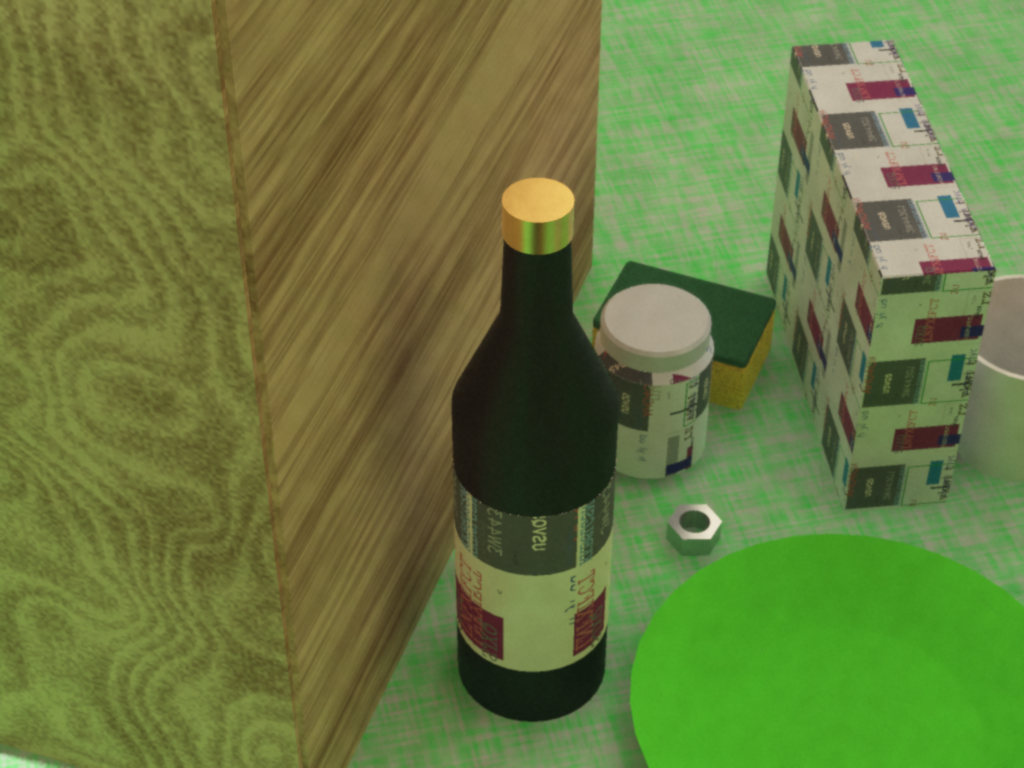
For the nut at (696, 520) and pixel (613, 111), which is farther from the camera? Pixel (613, 111)
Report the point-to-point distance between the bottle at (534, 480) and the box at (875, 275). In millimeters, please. Around 230 mm
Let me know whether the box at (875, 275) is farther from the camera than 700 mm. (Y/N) Y
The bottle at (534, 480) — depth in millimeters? Around 902 mm
